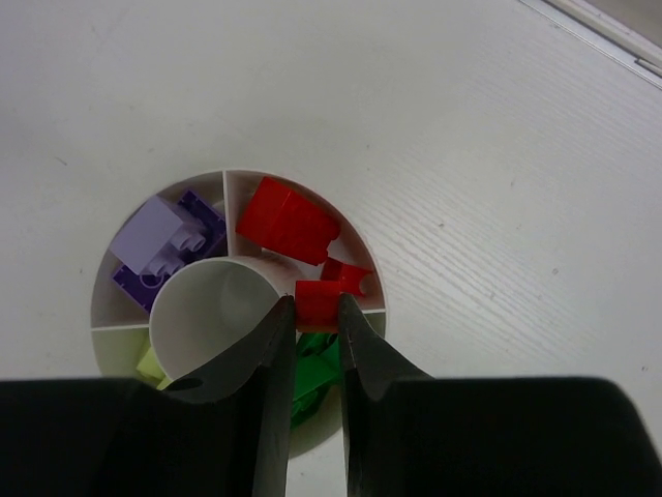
Does the end effector have to travel left to line up with the dish at pixel (103,300)?
(a) No
(b) Yes
Answer: (b) Yes
How far to go forward till I'm level with the dish at pixel (103,300)?
(a) 0.031 meters
(b) 0.046 meters
Answer: (a) 0.031 meters
How distant is the small red brick at pixel (318,302) from the gripper fingertips in meters?
Answer: 0.006 meters.
